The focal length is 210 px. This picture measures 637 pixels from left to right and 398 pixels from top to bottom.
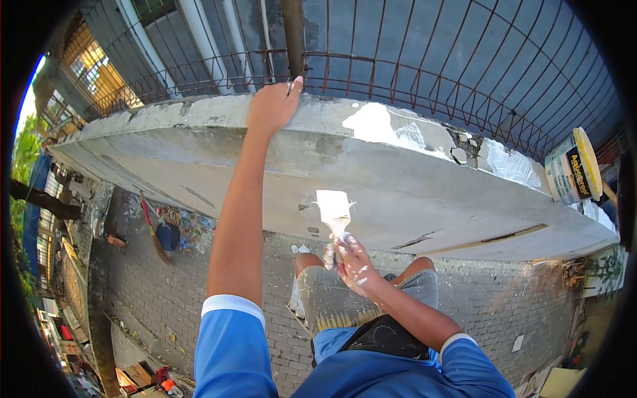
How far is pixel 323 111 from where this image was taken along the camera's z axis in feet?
1.201

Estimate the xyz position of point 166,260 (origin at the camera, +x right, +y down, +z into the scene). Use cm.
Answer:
(-194.3, 75.9, 191.8)

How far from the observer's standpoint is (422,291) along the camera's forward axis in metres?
0.548

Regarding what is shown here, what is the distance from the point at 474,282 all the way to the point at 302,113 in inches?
101.46

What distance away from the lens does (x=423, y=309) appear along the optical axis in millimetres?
331

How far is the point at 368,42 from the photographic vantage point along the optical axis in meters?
0.808

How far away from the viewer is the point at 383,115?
0.356 metres

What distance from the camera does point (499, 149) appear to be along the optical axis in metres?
0.332

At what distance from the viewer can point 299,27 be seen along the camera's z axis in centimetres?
46.2

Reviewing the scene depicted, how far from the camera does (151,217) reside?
2.049m

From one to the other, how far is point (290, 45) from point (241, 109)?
35.8cm

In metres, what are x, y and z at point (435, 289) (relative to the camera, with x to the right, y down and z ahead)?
(0.384, 0.305, 0.567)

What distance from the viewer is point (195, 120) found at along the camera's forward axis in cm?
37.0

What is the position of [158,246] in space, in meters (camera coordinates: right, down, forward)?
(-1.997, 0.577, 1.847)

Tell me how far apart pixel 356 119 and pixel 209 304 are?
14.94 inches
